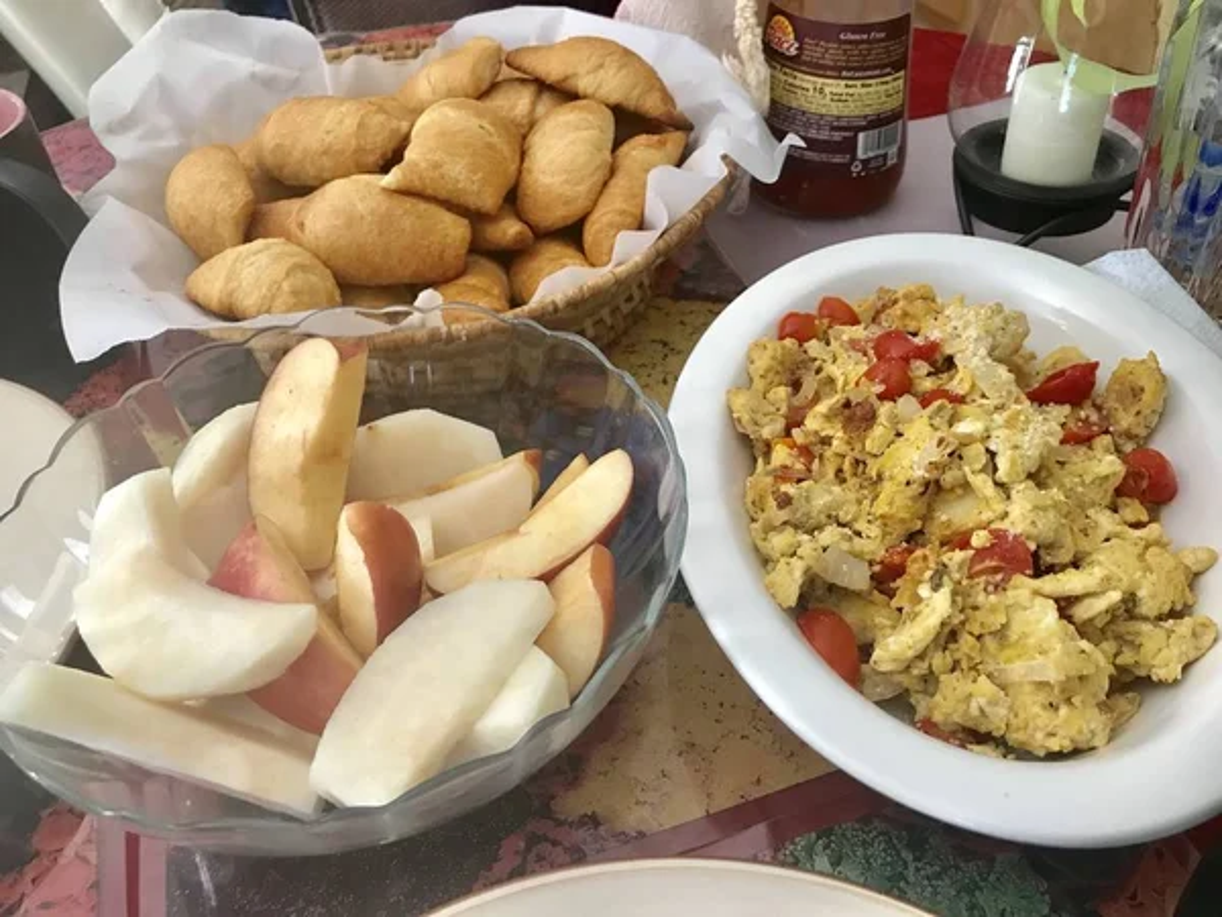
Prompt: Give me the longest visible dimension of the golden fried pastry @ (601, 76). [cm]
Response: 10.2

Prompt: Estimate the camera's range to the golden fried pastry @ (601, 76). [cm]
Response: 91.0

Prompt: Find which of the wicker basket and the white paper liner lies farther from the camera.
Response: white paper liner

